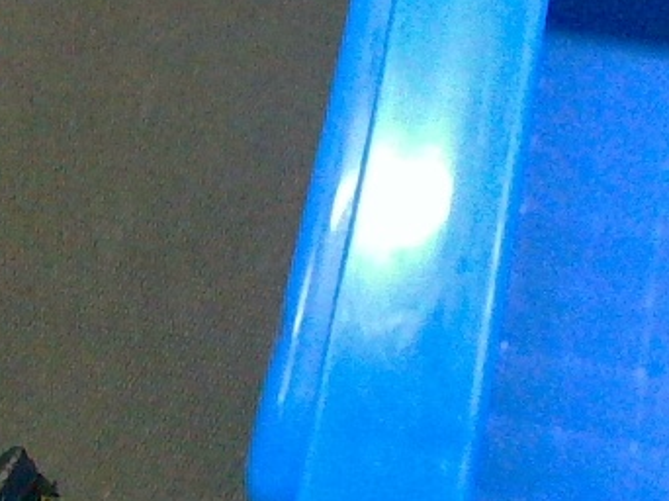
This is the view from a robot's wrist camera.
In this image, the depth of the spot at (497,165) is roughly 0.08 m.
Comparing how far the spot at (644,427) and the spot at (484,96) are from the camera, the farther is the spot at (644,427).
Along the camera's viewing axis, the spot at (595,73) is 0.26 m out.
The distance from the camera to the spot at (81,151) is 0.26 m.
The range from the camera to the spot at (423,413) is 0.07 m.
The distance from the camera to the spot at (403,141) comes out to 0.08 m.
